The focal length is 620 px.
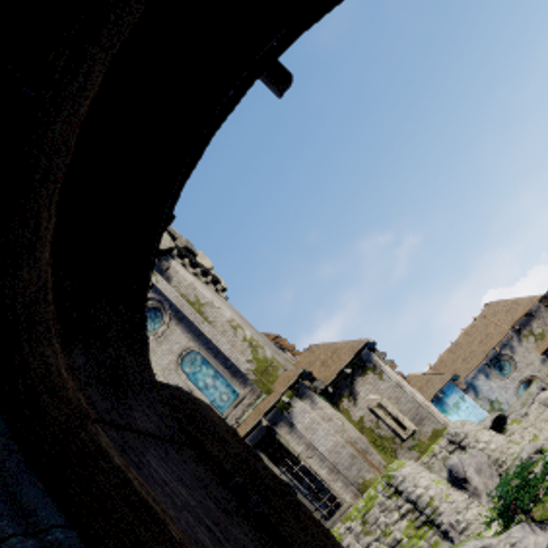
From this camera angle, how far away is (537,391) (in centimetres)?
3195

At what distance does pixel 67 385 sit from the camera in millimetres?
1205

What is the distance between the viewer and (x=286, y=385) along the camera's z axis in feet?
88.8

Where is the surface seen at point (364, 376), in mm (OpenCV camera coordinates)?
(4404, 5094, 29308)

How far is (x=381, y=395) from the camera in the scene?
93.7 feet

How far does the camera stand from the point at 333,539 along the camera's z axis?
1317 mm

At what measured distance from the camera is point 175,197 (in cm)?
198

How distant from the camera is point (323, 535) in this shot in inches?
52.0

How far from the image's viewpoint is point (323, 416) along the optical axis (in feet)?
85.7

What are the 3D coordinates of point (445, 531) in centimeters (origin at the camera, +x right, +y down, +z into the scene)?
(629, 945, 2097)

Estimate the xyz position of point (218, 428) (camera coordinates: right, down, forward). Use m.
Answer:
(-0.14, 0.40, 1.53)

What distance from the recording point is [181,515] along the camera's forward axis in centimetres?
105
